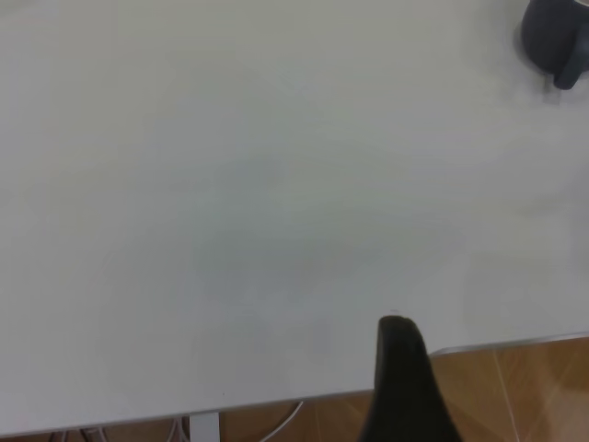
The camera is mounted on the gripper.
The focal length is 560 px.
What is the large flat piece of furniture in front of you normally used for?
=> It is normally used for putting things on or working at.
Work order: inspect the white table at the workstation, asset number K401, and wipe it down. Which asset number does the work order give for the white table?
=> The work order gives the asset number K401.
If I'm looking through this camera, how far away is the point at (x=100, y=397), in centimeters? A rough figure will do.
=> Close to 44 centimetres.
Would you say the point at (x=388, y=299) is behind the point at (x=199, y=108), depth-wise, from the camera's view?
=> No
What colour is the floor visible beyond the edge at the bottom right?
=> Brown
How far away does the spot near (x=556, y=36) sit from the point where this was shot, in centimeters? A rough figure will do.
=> 49 centimetres or so.
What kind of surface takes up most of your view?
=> A plain, smooth white tabletop fills most of the view.
